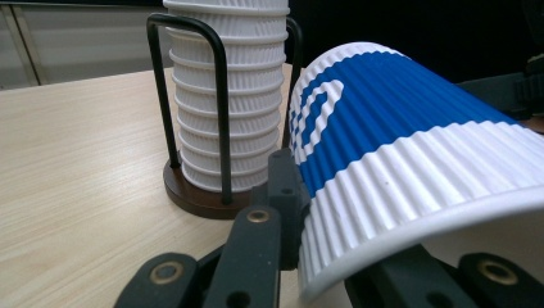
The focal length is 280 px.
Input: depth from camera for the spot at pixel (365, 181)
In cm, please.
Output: 6.8
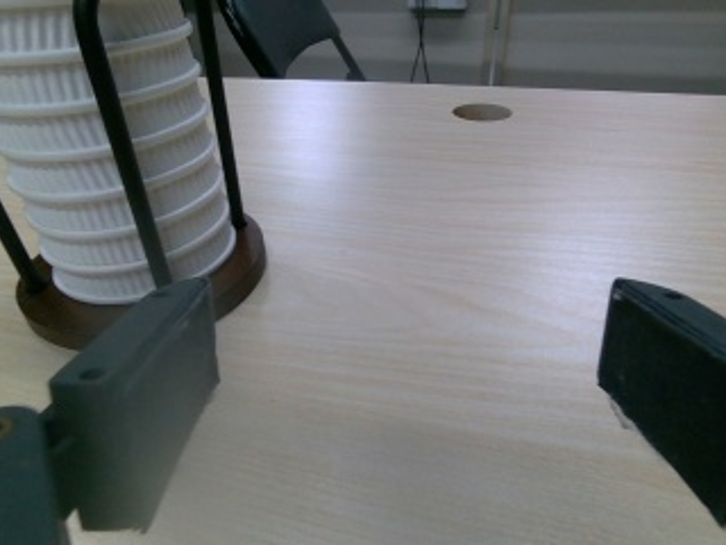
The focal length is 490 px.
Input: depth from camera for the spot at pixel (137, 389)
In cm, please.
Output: 6.8
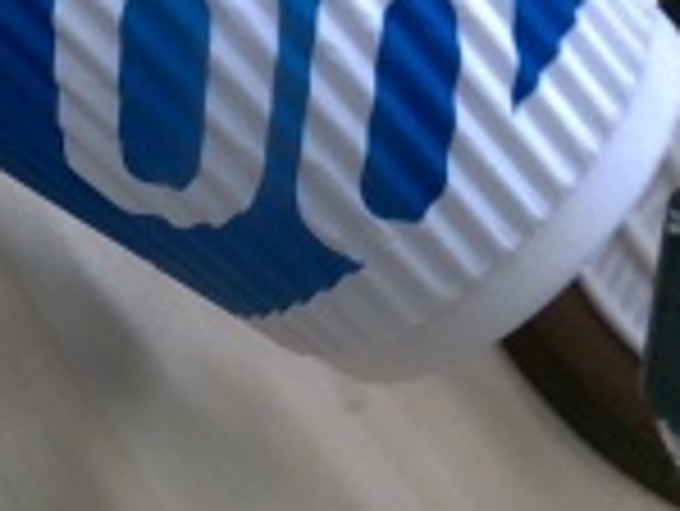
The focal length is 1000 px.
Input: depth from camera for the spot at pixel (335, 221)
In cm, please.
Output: 9.4
